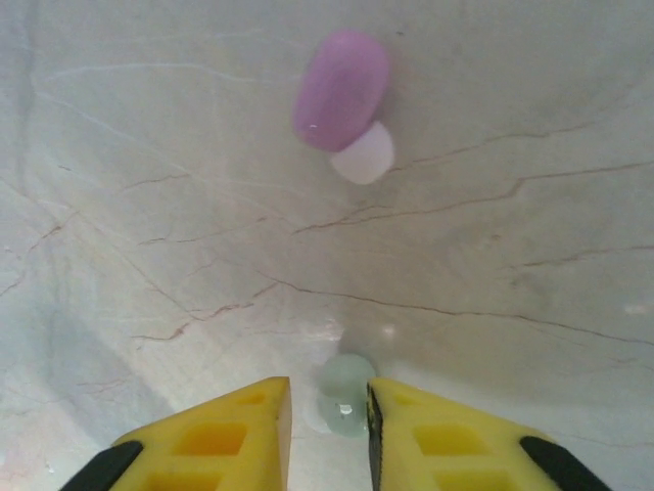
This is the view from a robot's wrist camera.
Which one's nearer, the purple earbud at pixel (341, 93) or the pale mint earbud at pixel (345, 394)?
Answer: Should be the purple earbud.
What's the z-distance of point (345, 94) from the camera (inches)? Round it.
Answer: Maybe 3 in.
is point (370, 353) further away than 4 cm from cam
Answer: Yes
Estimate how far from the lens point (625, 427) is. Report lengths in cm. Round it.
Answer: About 8 cm.
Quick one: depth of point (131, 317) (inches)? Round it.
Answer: Point (131, 317) sits about 5 in away.
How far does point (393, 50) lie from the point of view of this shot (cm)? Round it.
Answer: Roughly 7 cm from the viewpoint.
